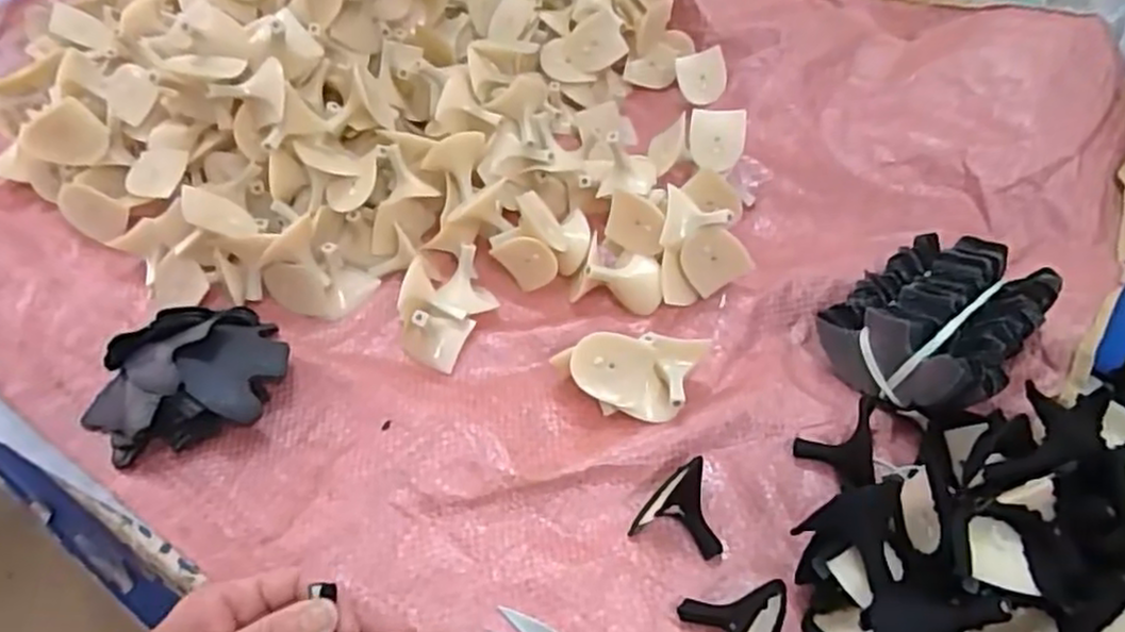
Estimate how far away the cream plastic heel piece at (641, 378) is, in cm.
47.4
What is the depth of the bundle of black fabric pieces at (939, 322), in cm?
48.2
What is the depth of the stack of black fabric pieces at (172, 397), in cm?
48.2
